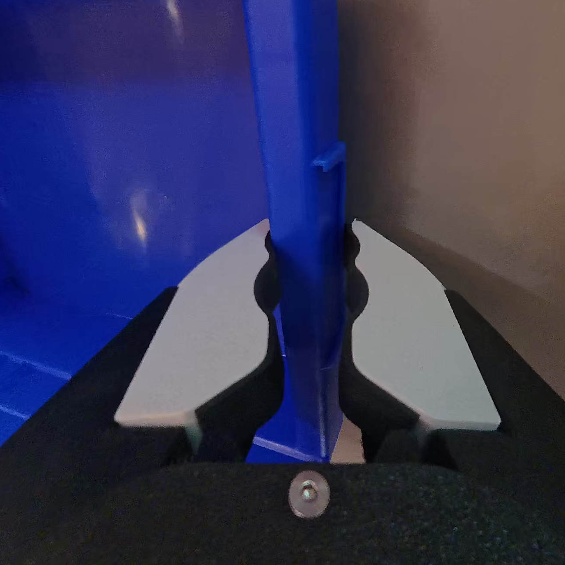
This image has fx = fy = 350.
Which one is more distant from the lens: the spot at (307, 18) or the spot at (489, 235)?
the spot at (489, 235)

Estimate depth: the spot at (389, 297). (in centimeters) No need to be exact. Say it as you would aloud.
nine centimetres

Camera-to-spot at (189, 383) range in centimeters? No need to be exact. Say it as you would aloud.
seven centimetres

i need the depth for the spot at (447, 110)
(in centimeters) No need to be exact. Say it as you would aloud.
eleven centimetres

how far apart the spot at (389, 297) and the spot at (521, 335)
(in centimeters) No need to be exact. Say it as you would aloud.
ten centimetres

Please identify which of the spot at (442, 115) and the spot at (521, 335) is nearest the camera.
the spot at (442, 115)

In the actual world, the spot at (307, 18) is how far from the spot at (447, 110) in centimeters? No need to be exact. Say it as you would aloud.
seven centimetres

